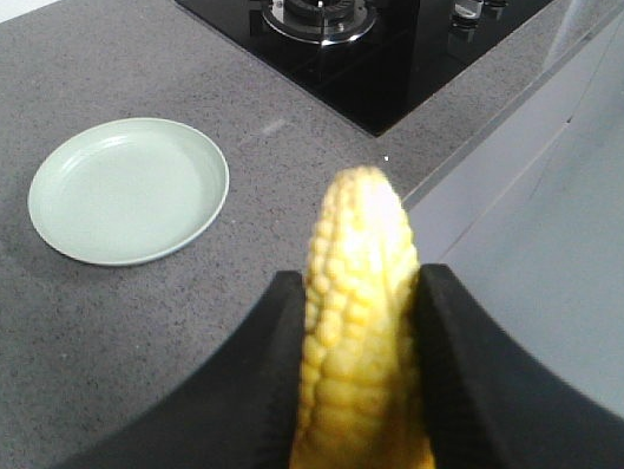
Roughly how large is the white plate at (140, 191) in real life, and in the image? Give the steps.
Physical size ≈ 19.2 cm
Edge pixels: (30, 191), (227, 191)
Size in pixels = 227 - 30 = 197 px
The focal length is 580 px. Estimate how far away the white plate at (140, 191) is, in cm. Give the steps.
Distance = focal length × physical size / size in pixels = 580 × 19.2 / 197 = 56.5 cm
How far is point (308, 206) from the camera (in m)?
0.636
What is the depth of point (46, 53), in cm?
76.5
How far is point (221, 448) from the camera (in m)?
0.061
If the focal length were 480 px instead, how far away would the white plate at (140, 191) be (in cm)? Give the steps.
Distance = focal length × physical size / size in pixels = 480 × 19.2 / 197 = 46.8 cm
